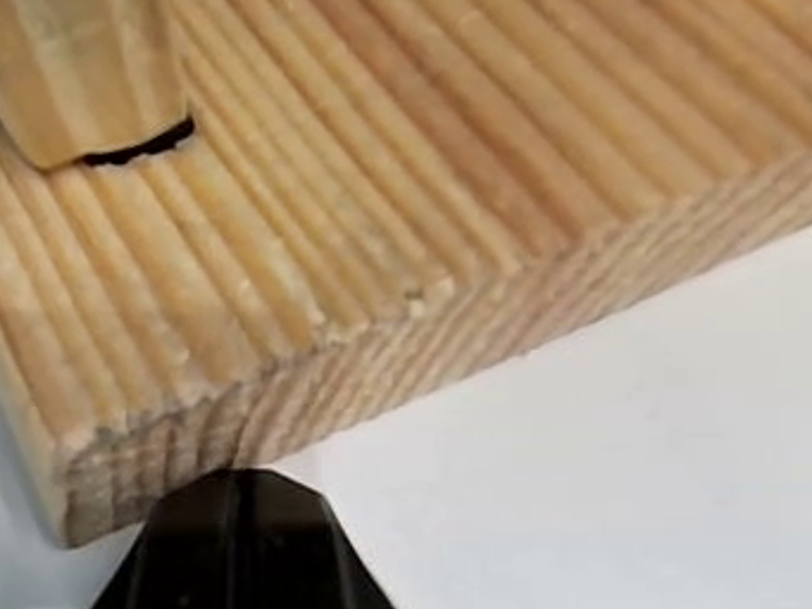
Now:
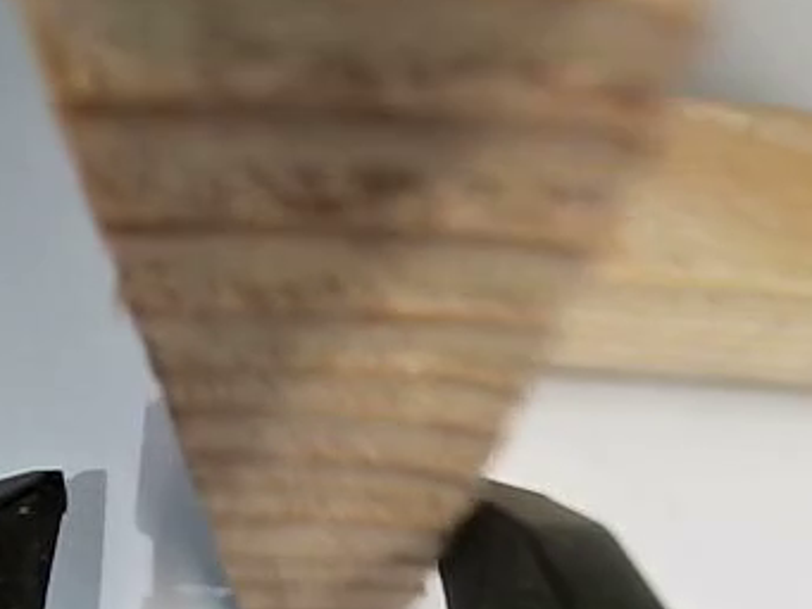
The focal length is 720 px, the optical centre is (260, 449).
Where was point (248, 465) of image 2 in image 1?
moved
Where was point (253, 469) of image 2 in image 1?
moved
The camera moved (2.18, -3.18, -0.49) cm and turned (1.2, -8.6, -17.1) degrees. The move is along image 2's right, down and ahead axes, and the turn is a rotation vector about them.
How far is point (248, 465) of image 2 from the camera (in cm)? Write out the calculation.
Same point in image 1: it moved, so can't triangulate
Depth ≈ 7.1 cm
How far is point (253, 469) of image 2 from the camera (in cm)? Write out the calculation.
Same point in image 1: it moved, so can't triangulate
Depth ≈ 7.2 cm
